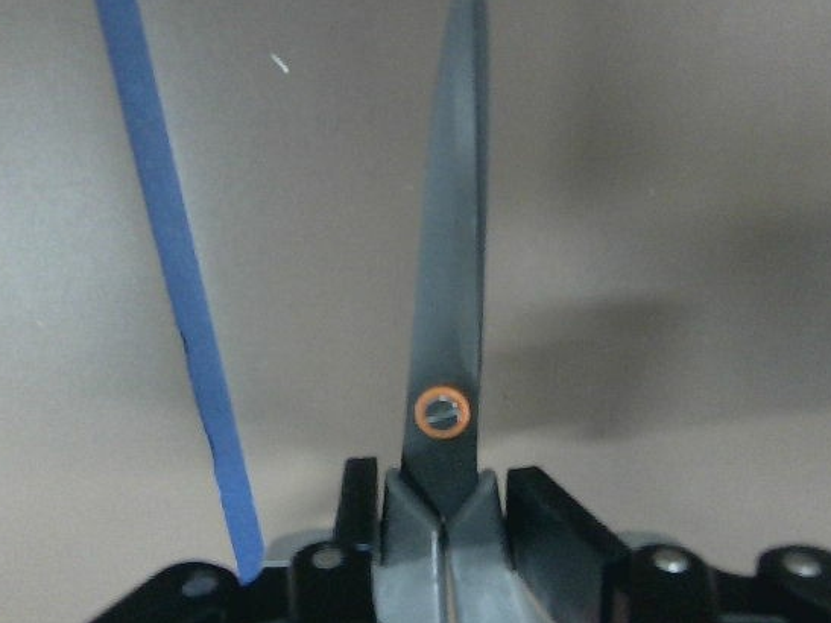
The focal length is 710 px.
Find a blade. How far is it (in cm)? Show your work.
Position in the image: (447, 328)
Edges: (421, 237), (484, 239)
Apparent size = sqrt((484 - 421)^2 + (239 - 237)^2) = 63 px
Actual size ≈ 1.2 cm
Distance from the camera = focal length * actual size / apparent size = 710 * 1.2 / 63 = 13.5 cm
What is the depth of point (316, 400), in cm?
17.7
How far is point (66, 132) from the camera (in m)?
0.161
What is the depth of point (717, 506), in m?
0.178
